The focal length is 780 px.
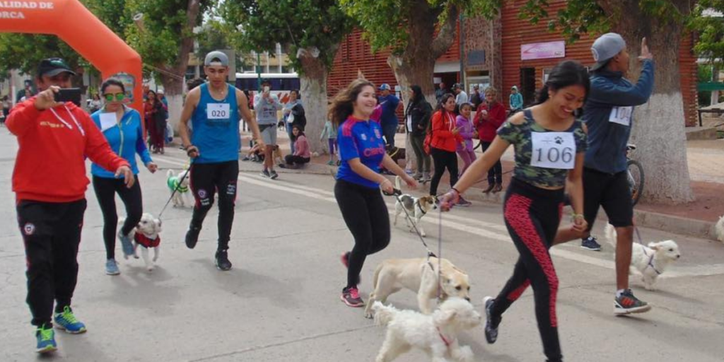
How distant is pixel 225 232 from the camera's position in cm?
693

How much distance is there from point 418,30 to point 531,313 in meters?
9.40

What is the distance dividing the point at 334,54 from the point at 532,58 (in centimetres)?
862

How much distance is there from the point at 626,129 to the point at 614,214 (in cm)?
65

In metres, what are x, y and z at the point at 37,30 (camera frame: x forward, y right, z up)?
(18.12, -7.59, 3.53)

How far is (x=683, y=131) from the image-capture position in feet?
32.8

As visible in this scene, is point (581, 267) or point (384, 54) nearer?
point (581, 267)

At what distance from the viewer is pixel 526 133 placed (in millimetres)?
4246

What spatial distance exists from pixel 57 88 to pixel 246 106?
8.54 ft

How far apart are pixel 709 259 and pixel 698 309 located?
2122 millimetres

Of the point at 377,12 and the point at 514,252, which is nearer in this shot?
the point at 514,252

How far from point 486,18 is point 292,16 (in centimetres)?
590

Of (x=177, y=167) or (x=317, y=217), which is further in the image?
(x=177, y=167)

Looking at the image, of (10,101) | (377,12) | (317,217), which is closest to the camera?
(317,217)

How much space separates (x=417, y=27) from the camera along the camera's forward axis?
14.3 m

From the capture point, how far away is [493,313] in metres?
4.80

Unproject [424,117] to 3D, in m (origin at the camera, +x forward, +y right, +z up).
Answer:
(13.19, 1.06, 1.08)

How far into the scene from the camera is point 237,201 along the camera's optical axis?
11438mm

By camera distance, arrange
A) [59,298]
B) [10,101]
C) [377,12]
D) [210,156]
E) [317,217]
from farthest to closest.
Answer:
[10,101] → [377,12] → [317,217] → [210,156] → [59,298]

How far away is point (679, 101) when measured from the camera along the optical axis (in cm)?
1001

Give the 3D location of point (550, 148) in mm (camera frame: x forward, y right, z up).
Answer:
(4219, 1024, 179)

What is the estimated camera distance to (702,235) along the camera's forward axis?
29.1 feet

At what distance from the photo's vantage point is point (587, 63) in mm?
22516
